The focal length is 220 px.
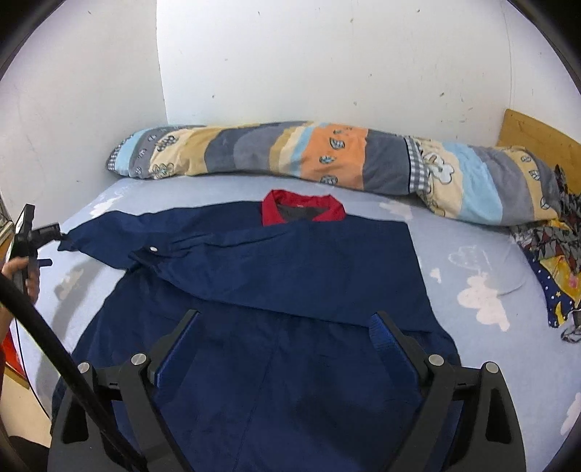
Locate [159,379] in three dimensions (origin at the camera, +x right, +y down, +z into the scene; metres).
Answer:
(-0.045, 0.045, 0.059)

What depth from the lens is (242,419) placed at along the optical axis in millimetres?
177

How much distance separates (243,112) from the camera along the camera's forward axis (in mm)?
982

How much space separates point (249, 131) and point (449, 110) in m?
0.942

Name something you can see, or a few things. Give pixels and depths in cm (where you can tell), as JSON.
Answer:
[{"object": "patterned cloth", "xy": [556, 261]}, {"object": "shirt", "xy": [291, 291], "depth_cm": 30.6}, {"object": "long pillow", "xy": [327, 156], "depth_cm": 53.3}]

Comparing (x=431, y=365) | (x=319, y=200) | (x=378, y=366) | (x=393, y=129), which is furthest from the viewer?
(x=393, y=129)

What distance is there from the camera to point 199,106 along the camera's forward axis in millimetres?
993

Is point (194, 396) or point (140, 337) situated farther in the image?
point (140, 337)

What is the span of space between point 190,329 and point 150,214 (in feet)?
1.817

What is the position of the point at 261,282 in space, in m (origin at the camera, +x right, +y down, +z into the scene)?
(-0.036, 0.047, 0.320)

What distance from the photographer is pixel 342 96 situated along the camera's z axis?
828mm

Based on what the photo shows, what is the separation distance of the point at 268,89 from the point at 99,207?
2.998 feet

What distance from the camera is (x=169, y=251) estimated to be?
0.364 metres

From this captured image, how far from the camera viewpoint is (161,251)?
360mm

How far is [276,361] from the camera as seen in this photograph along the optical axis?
0.756 ft

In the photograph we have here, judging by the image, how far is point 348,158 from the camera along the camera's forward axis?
20.40 inches

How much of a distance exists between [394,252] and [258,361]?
277 millimetres

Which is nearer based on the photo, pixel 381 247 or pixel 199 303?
pixel 199 303
